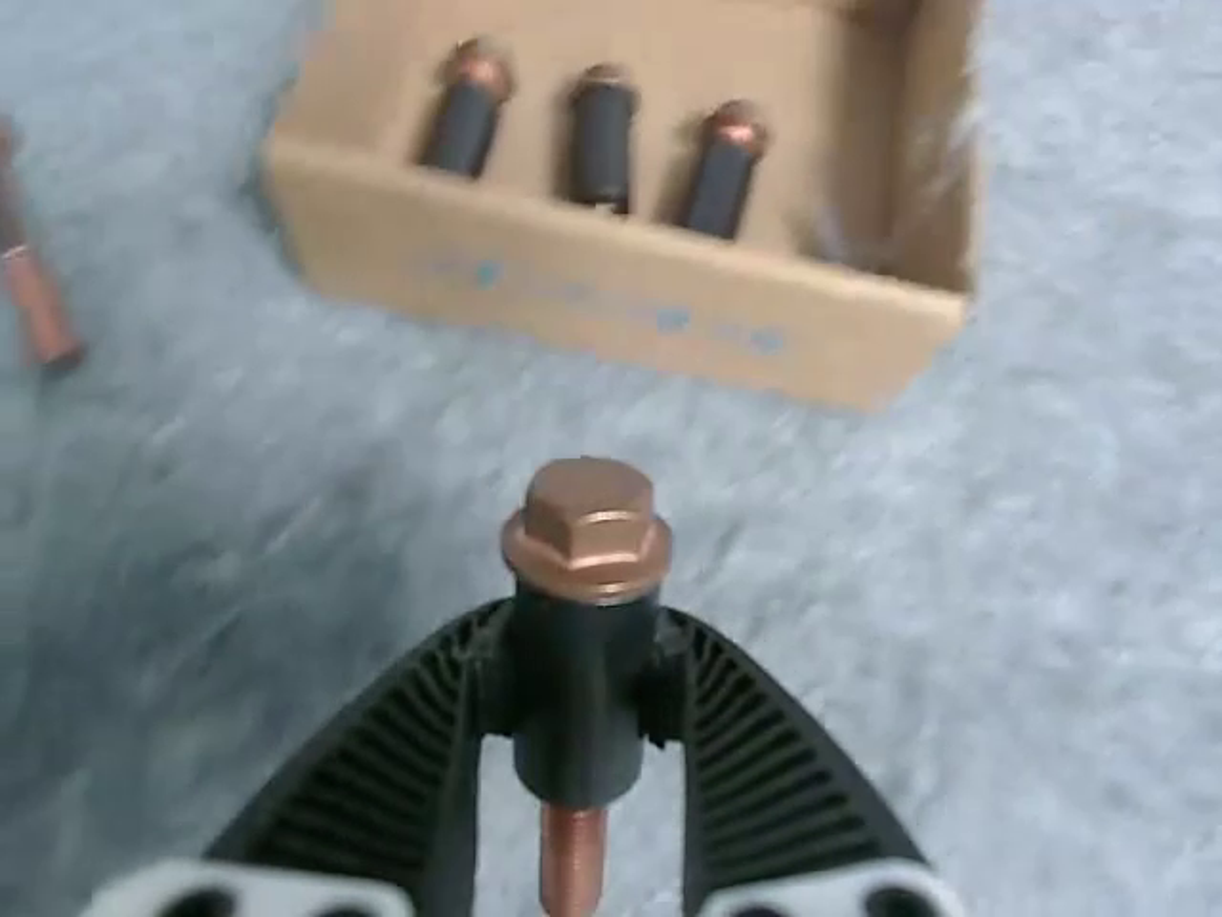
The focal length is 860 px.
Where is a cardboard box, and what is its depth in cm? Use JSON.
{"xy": [611, 306], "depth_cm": 20.3}
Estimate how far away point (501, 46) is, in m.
0.267
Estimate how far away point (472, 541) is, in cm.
20.2
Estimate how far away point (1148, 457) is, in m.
0.242
